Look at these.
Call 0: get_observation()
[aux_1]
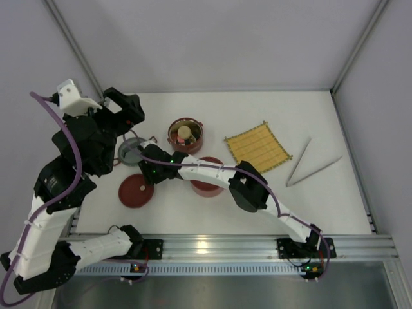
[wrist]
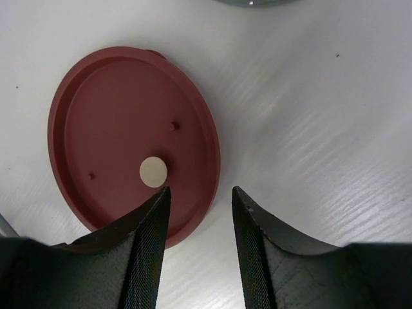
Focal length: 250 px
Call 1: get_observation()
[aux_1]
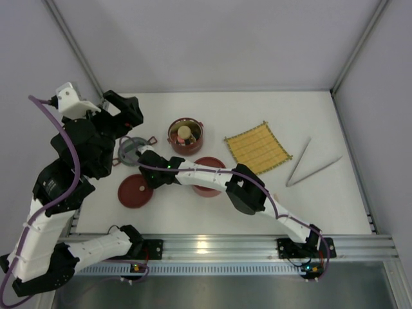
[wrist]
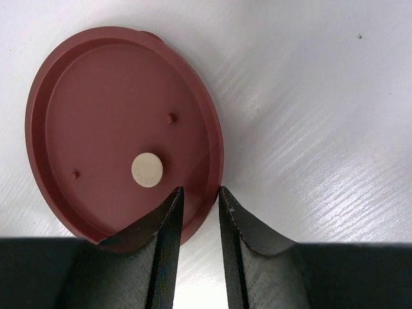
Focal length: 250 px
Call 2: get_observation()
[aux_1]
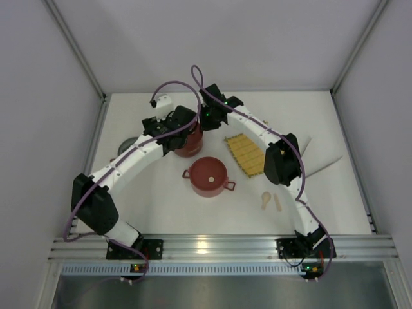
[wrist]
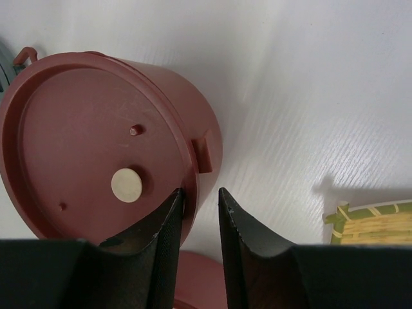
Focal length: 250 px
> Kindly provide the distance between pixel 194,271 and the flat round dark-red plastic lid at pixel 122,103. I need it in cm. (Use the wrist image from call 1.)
12.1 cm
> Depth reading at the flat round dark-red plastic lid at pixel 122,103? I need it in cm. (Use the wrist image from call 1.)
15.7 cm
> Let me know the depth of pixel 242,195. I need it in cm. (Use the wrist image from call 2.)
23.9 cm
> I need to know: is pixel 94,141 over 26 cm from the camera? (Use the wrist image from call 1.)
No
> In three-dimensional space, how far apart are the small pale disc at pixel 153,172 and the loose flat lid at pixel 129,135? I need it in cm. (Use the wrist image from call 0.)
3.4 cm
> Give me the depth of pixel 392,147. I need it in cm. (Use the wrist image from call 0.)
13.3 cm
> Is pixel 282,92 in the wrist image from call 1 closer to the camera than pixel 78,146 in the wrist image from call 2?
Yes
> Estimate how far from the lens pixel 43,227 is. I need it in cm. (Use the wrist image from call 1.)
20.4 cm
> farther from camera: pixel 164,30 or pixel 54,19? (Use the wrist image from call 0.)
Pixel 54,19
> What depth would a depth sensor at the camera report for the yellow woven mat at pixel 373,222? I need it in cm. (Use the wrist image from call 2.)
19.9 cm
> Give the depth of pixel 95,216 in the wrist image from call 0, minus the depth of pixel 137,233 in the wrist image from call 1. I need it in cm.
12.3 cm
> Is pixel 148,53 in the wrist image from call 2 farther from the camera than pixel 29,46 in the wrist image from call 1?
Yes
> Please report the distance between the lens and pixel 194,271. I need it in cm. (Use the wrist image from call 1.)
17.1 cm
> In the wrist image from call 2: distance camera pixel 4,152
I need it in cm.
16.7 cm
